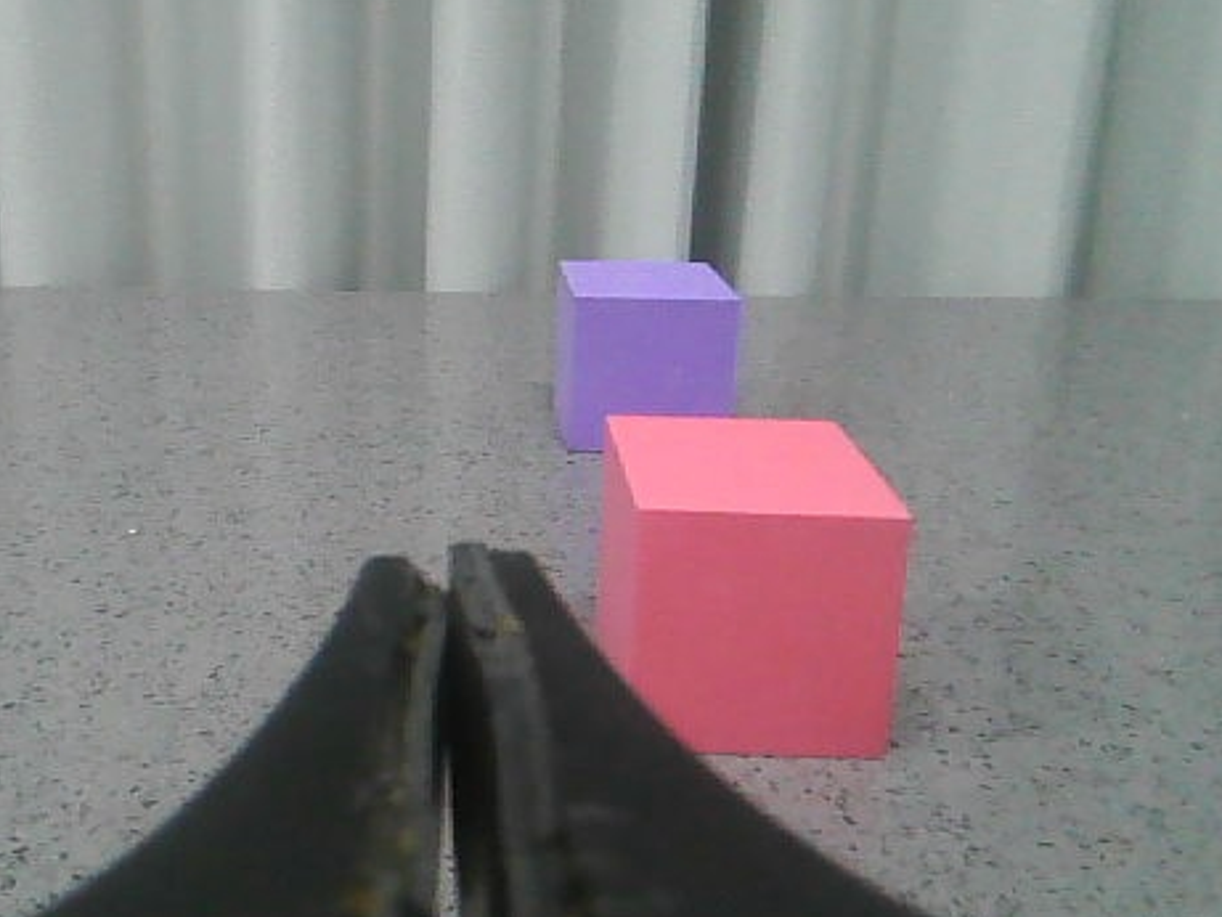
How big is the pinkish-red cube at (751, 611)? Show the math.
Physical size ~ 8.2 cm
Opposite edges: (744, 754), (762, 420)
Size in pixels = sqrt((762 - 744)**2 + (754 - 420)**2) = 334 px
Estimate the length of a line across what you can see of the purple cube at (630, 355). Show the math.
Physical size ~ 6.4 cm
Opposite edges: (558, 353), (736, 358)
Size in pixels = sqrt((736 - 558)**2 + (358 - 353)**2) = 178 px
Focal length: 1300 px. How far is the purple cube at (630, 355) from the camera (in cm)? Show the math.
Distance = focal length * physical size / size in pixels = 1300 * 6.4 / 178 = 46.7 cm
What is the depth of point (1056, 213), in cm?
70.0
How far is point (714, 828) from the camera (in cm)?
6.9
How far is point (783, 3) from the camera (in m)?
0.663
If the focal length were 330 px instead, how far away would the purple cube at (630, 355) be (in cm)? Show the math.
Distance = focal length * physical size / size in pixels = 330 * 6.4 / 178 = 11.9 cm
